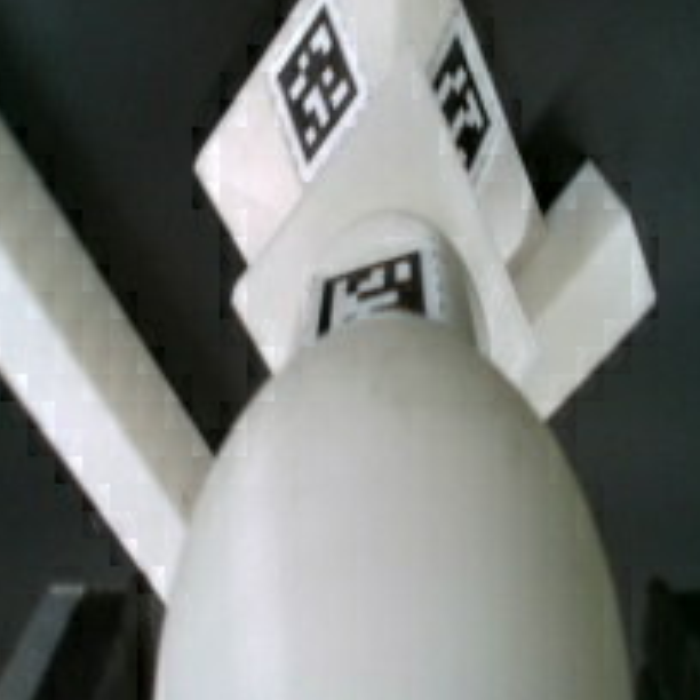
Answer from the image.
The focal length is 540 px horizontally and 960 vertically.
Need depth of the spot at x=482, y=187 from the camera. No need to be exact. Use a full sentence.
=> Looking through the camera, the spot at x=482, y=187 is about 17 centimetres away.
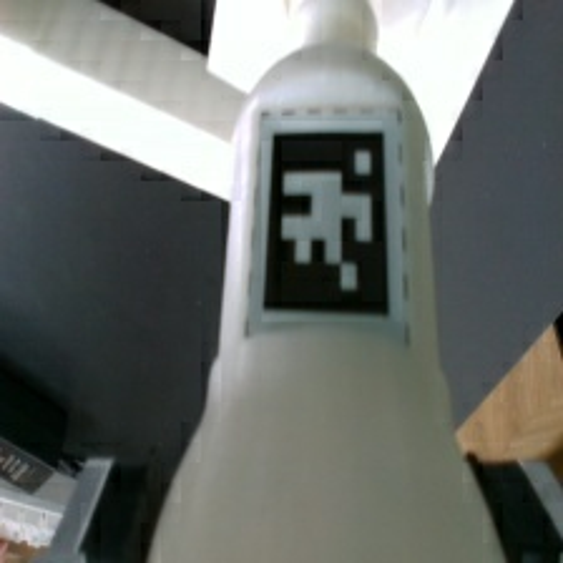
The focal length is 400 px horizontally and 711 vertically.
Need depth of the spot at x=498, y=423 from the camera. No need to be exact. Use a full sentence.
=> Looking through the camera, the spot at x=498, y=423 is about 183 centimetres away.
